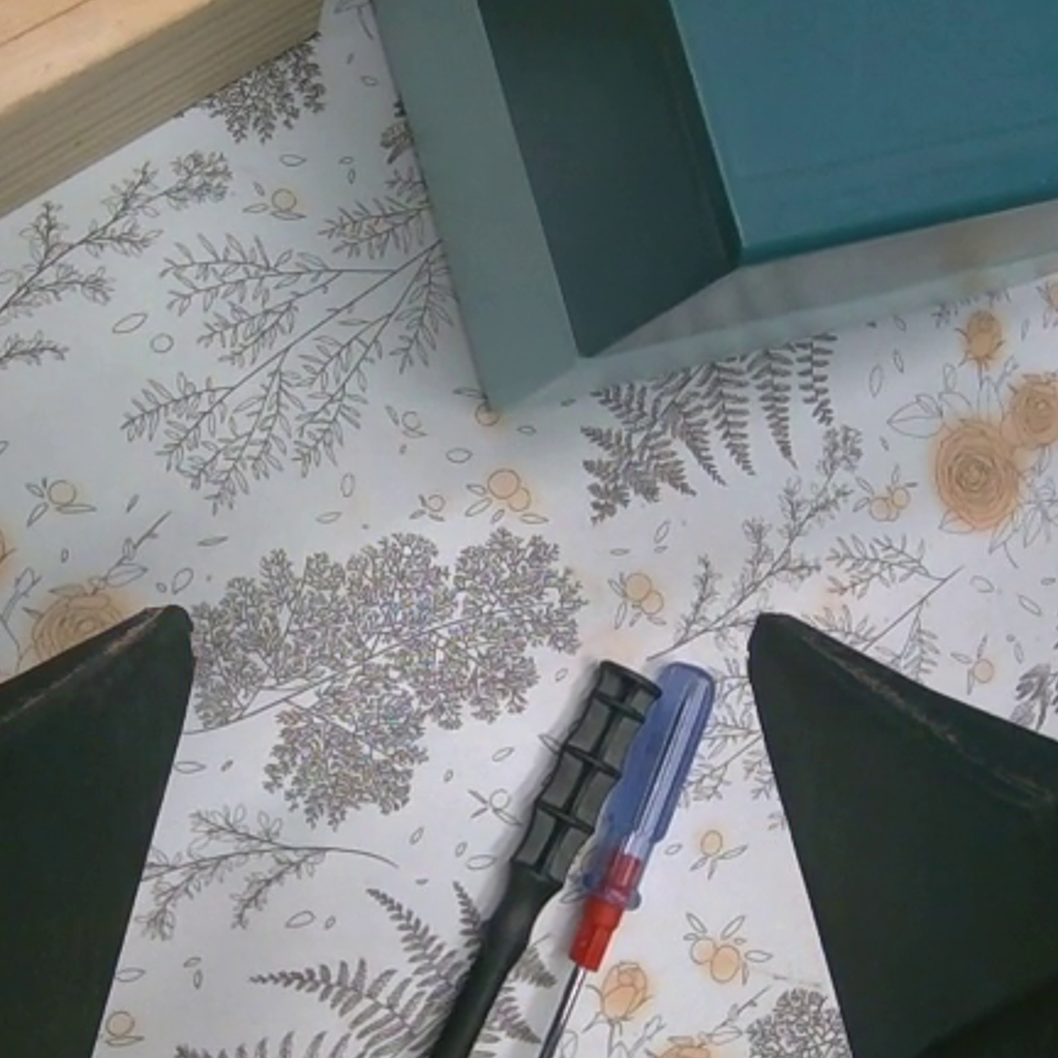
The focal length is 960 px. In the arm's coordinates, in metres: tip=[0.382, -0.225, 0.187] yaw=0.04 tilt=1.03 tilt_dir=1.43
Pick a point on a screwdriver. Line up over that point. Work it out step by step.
Screwdriver: at (640, 809)
Spot straight below the gripper: (326, 638)
Error right in the image ≈ 0.101 m
Error up in the image ≈ -0.055 m
Image right, in the arm's axes = (cos(yaw), sin(yaw)) = (cos(0.04), sin(0.04)) = (0.999, 0.040)
Image up, in the arm's axes = (-sin(yaw), cos(yaw)) = (-0.040, 0.999)
Move = error right * image right + error up * image up = 0.101 * (0.999, 0.040) + (-0.055) * (-0.040, 0.999) = (0.103, -0.051) m
Goal = tip + move = (0.382, -0.225) + (0.103, -0.051) = (0.485, -0.276) m
Distance to move = sqrt(0.103^2 + (-0.051)^2) = 0.115 m
Lined up before moving (within 0.02 m)? 0.115 >= 0.02, so no
